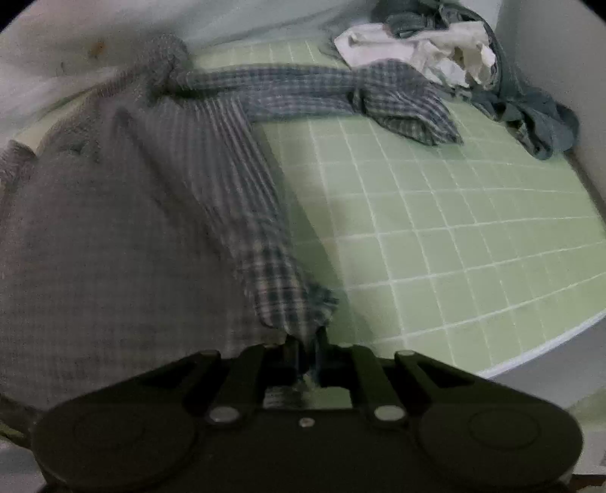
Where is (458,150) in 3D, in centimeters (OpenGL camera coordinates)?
(20.5, 14.4, -32.4)

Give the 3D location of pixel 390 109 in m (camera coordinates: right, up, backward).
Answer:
(0.108, 0.192, -0.320)

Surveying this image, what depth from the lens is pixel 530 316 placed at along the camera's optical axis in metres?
0.207

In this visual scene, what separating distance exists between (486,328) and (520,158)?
279 millimetres

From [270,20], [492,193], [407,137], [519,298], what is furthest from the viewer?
[270,20]

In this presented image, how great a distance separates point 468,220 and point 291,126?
26.3cm

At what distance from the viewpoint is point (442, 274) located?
9.65 inches

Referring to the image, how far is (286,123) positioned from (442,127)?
0.213m

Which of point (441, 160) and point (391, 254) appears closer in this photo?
point (391, 254)

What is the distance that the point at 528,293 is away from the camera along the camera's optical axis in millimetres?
218

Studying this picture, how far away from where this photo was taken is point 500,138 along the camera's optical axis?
33.4 centimetres

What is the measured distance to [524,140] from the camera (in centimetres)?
32.7

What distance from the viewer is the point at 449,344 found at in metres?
0.211

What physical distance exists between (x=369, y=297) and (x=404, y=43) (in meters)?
0.453

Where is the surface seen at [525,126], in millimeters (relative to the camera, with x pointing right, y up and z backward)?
(370, 221, -331)

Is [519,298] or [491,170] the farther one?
[491,170]

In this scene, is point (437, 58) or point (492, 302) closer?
point (492, 302)

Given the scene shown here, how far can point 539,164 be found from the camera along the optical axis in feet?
0.984

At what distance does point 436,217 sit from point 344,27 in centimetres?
50.0

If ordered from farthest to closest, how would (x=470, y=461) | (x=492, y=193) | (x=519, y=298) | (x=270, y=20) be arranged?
1. (x=270, y=20)
2. (x=492, y=193)
3. (x=519, y=298)
4. (x=470, y=461)

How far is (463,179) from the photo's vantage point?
298mm

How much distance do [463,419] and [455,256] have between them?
0.237 m

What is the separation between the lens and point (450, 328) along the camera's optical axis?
0.218 meters
